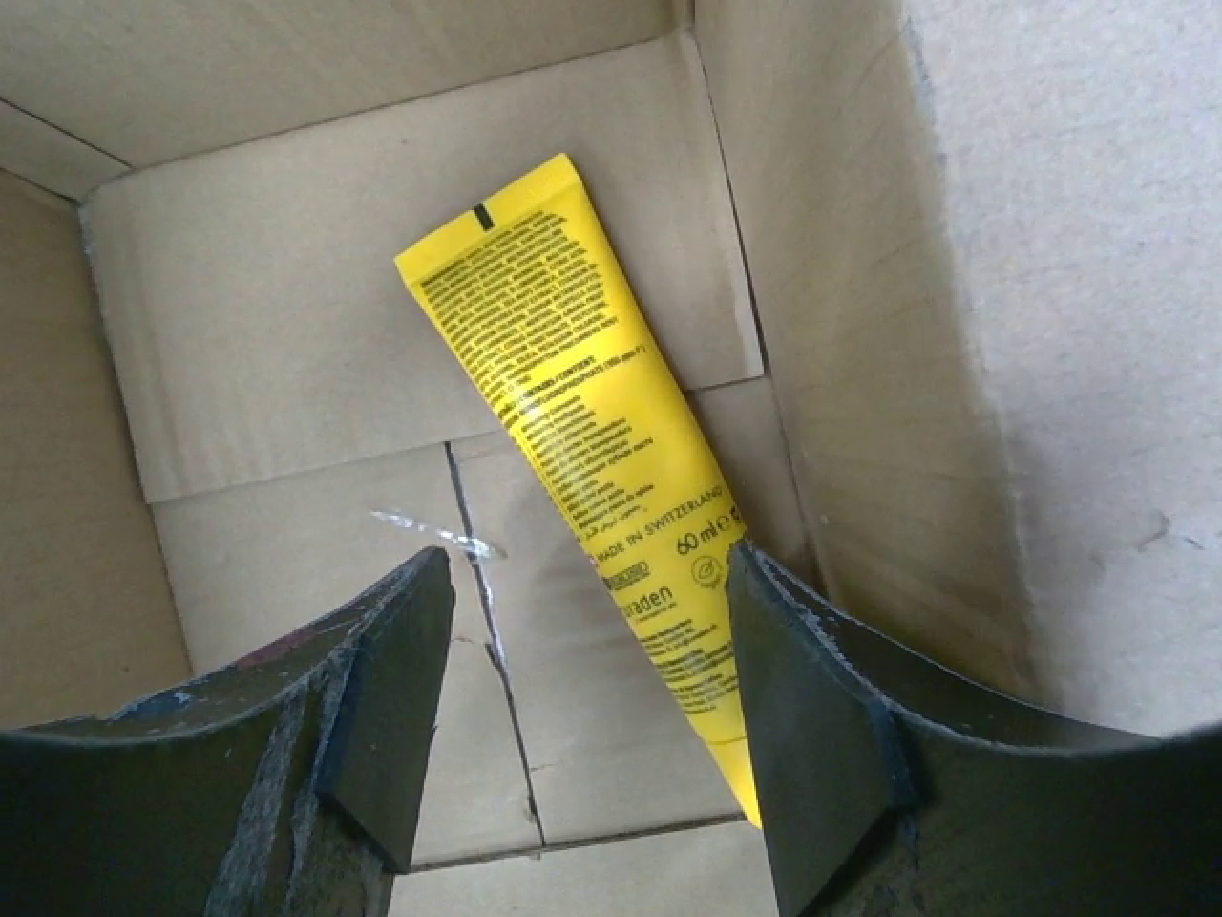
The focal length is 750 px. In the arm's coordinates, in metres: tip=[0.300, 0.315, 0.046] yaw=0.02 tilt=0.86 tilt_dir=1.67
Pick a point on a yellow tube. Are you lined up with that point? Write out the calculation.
Yellow tube: at (520, 281)
Going straight down, the gripper lands at: (595, 561)
Gap right in the image ≈ -0.018 m
Gap up in the image ≈ 0.059 m
Image right, in the arm's axes = (cos(yaw), sin(yaw)) = (cos(0.02), sin(0.02)) = (1.000, 0.020)
Image up, in the arm's axes = (-sin(yaw), cos(yaw)) = (-0.020, 1.000)
Move = gap right × image right + gap up × image up = -0.018 × (1.000, 0.020) + 0.059 × (-0.020, 1.000) = (-0.019, 0.059) m
Goal = tip + move = (0.300, 0.315) + (-0.019, 0.059) = (0.281, 0.374) m
Distance to move = √((-0.019)² + 0.059²) = 0.062 m
Lined up (within 0.02 m)? 0.062 ≥ 0.02, so no
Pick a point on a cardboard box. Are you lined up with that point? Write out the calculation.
Cardboard box: at (961, 195)
Going straight down, the gripper lands at: (595, 561)
Gap right in the image ≈ 0.044 m
Gap up in the image ≈ 0.049 m
Image right, in the arm's axes = (cos(yaw), sin(yaw)) = (cos(0.02), sin(0.02)) = (1.000, 0.020)
Image up, in the arm's axes = (-sin(yaw), cos(yaw)) = (-0.020, 1.000)
Move = gap right × image right + gap up × image up = 0.044 × (1.000, 0.020) + 0.049 × (-0.020, 1.000) = (0.043, 0.050) m
Goal = tip + move = (0.300, 0.315) + (0.043, 0.050) = (0.343, 0.365) m
Distance to move = √(0.043² + 0.050²) = 0.066 m
Lined up (within 0.02 m)? 0.066 ≥ 0.02, so no
